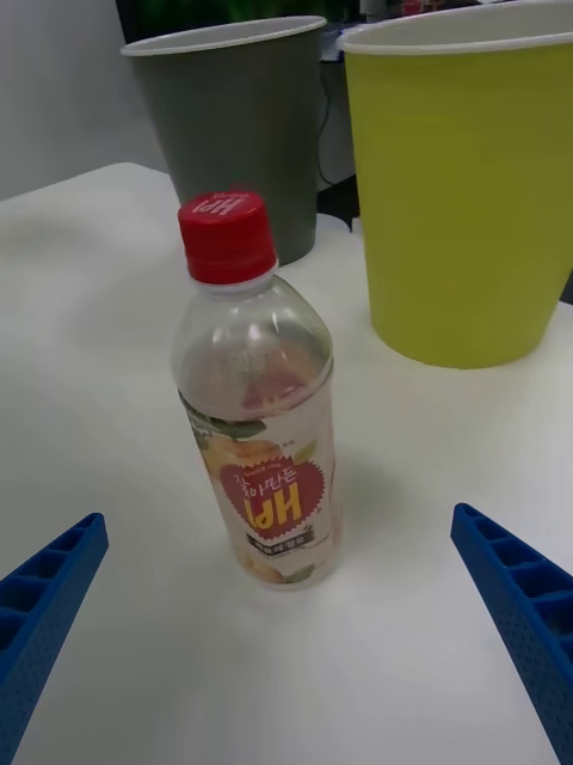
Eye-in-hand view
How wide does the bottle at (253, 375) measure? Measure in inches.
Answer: Approximately 2.4 in.
